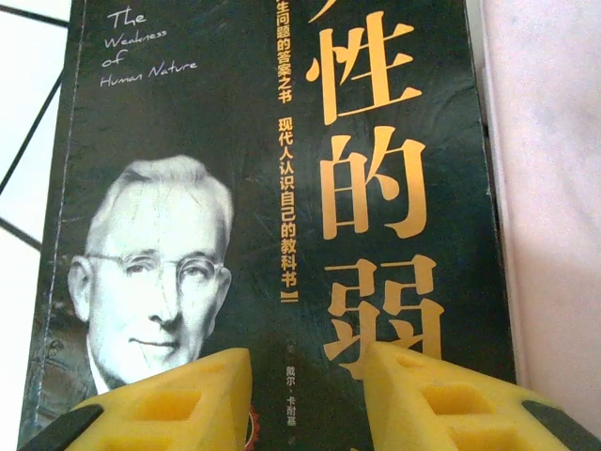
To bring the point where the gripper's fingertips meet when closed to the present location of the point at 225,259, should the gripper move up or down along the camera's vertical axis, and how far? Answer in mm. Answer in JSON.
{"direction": "up", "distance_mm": 25}

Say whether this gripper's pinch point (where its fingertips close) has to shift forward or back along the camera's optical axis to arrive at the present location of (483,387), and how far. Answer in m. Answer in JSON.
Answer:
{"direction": "back", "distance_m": 0.026}

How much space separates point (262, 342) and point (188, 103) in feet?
0.303

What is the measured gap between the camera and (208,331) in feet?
0.385

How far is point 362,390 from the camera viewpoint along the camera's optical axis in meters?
0.099

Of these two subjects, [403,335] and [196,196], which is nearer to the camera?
[403,335]

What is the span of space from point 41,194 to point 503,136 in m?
0.180

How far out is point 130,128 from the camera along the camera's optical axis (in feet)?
0.485

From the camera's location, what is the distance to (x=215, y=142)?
133 millimetres

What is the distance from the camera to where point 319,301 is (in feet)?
0.354

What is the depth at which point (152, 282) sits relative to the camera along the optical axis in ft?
0.419

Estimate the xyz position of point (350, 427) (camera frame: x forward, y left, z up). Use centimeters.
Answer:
(9.8, -1.3, -5.3)

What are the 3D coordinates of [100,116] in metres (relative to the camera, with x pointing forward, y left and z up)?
(0.155, 0.084, 0.048)

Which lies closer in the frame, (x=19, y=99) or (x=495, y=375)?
(x=495, y=375)

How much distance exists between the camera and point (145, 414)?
6.7 centimetres

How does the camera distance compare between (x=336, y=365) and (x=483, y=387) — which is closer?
(x=483, y=387)

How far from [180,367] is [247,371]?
1.9 centimetres

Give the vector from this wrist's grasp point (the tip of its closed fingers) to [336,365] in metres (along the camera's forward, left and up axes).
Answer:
(0.009, -0.008, -0.003)

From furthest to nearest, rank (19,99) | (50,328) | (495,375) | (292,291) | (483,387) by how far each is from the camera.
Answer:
1. (19,99)
2. (50,328)
3. (292,291)
4. (495,375)
5. (483,387)

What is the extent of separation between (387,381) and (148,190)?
107 millimetres

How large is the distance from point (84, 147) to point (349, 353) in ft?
0.441

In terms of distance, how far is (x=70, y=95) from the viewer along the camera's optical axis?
0.540ft

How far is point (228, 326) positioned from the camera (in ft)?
0.379

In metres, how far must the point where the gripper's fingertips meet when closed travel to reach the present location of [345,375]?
0.014

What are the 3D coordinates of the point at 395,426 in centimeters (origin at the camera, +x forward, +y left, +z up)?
(6.8, -1.8, -3.6)

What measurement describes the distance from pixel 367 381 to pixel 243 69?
0.366ft

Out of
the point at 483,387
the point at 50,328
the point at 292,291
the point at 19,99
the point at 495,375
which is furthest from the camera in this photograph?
the point at 19,99
